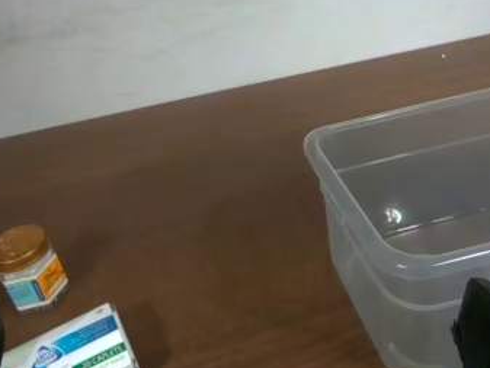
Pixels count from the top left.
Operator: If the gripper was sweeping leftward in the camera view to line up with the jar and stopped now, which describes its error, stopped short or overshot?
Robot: Stopped short
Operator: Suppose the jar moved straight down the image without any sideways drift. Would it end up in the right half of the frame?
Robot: No
